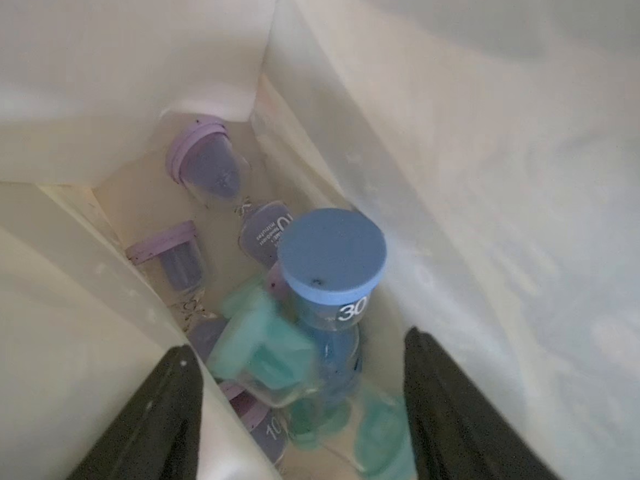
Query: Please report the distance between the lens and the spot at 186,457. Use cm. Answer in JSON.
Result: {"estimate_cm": 7.7}
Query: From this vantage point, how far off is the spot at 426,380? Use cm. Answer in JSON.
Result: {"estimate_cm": 8.4}
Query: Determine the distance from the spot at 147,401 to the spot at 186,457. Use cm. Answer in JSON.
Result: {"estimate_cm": 2.2}
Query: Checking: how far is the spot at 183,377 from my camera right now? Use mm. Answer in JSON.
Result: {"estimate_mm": 77}
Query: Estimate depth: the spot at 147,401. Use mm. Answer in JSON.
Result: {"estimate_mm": 64}
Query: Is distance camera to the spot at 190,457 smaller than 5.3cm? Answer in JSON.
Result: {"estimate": false}
